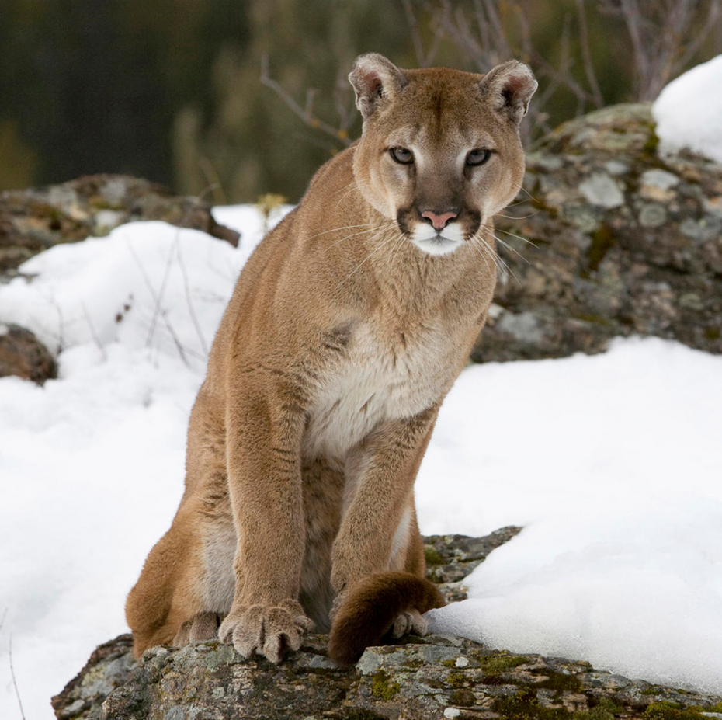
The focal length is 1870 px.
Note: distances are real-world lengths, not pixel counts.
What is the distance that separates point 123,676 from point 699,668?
312 cm

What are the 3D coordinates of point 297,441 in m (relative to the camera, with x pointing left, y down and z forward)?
(0.23, 0.30, 6.83)

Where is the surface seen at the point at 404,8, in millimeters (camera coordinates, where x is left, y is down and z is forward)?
(-835, -6797, 36250)

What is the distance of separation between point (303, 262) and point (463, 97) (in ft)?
2.78

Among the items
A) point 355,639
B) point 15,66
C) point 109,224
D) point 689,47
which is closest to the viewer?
point 355,639

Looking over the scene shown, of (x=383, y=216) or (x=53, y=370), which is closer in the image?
(x=383, y=216)

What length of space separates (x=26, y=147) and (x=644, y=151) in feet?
97.3

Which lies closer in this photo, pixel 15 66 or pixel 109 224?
pixel 109 224

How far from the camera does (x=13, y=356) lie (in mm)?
12594

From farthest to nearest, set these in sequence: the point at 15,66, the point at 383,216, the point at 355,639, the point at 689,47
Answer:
the point at 15,66 → the point at 689,47 → the point at 383,216 → the point at 355,639

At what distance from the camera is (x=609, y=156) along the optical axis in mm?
13734

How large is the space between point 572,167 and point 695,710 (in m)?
9.10

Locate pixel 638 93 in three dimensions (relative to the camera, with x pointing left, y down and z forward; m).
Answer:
(-3.05, -2.93, 20.58)

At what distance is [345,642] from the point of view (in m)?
5.75

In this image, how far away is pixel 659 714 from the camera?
16.4 feet

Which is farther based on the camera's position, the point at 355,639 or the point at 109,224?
the point at 109,224

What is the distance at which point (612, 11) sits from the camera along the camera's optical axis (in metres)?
19.6

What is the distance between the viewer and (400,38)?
38.4 metres

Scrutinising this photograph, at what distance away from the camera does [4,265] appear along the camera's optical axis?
1498 cm

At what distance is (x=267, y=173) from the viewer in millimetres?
40031

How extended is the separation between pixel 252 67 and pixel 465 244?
115 feet

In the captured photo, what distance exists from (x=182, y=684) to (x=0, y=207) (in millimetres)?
10578

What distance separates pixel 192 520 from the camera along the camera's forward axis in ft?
23.8
